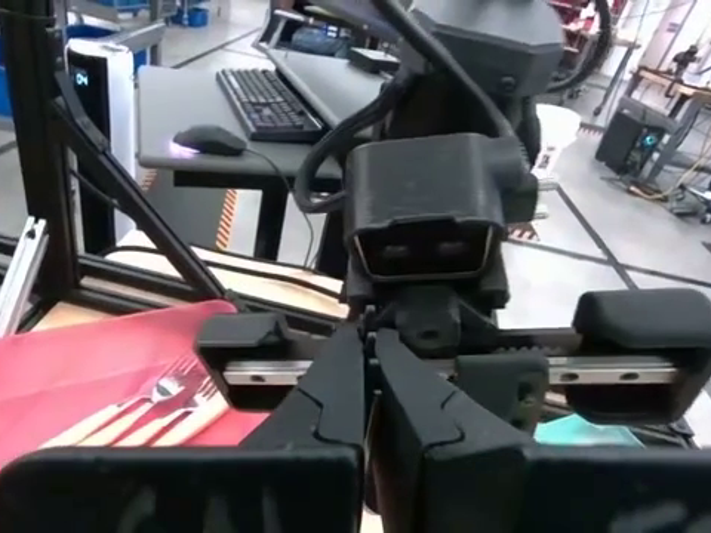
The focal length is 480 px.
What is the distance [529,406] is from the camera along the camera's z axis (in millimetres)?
168

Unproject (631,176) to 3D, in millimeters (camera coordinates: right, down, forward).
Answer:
(2608, -851, 4779)

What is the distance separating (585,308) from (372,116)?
0.123 meters

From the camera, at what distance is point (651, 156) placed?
15.463ft

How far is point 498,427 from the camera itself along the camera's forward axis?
0.065m

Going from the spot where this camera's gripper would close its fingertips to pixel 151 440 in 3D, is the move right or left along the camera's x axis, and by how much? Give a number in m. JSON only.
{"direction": "left", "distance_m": 0.179}

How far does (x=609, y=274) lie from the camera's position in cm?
308.8

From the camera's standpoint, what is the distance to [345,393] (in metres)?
0.074

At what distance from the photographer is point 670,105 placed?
4728 mm

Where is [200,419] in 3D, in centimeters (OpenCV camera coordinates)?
(-14.4, 14.2, 43.3)

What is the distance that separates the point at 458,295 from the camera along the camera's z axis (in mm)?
186

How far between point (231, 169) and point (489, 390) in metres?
0.709

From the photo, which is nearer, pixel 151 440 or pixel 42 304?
pixel 151 440

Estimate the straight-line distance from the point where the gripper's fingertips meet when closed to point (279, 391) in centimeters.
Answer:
11.1

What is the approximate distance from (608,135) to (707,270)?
1.951 m

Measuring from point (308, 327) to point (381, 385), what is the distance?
50.7cm

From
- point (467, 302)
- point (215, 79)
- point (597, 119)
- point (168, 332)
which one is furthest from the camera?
point (597, 119)

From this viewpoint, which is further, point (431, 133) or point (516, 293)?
point (516, 293)

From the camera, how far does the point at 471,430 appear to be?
0.208 feet

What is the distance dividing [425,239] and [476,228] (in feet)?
0.052

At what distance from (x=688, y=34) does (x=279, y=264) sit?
219.45 inches

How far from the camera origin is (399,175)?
0.156m

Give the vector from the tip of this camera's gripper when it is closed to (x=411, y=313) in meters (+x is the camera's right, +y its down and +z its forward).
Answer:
(0.019, -0.002, 0.072)

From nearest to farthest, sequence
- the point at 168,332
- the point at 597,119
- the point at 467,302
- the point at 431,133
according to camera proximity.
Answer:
the point at 467,302
the point at 431,133
the point at 168,332
the point at 597,119

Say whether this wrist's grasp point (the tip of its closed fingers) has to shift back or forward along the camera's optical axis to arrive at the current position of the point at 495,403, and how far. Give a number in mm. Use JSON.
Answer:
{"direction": "forward", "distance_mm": 55}

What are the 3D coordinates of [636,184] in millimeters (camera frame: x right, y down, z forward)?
(2614, -770, 4715)

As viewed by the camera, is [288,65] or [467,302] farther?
[288,65]
